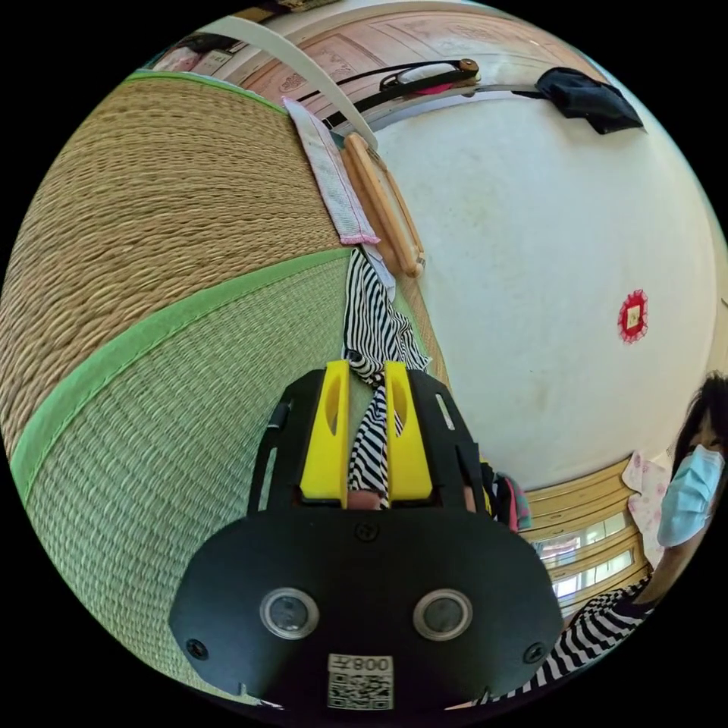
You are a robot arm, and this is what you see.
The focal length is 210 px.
Please report the distance between the lens and the surface at (312, 270).
24.2 cm
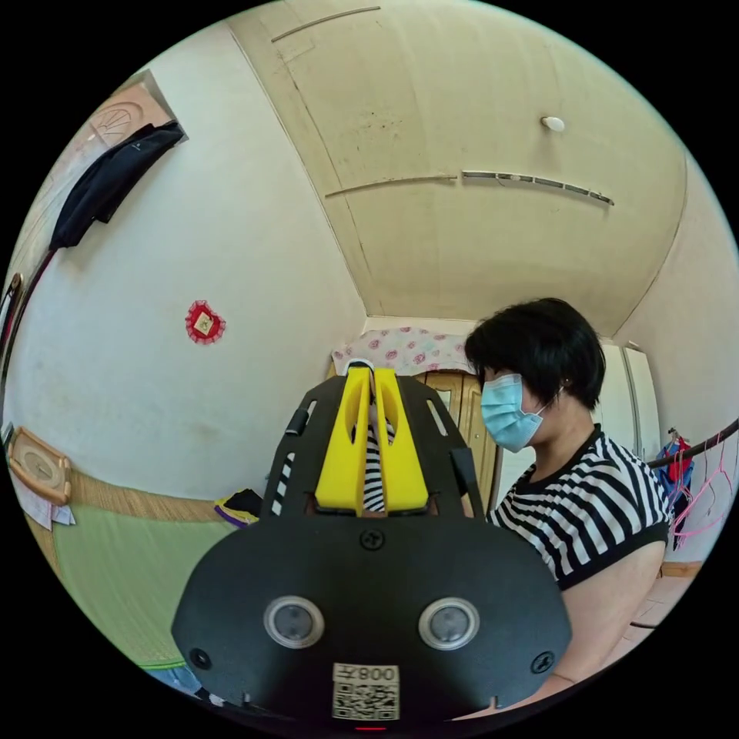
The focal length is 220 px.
Please report the distance between the lens and the surface at (239, 273).
147.7 cm
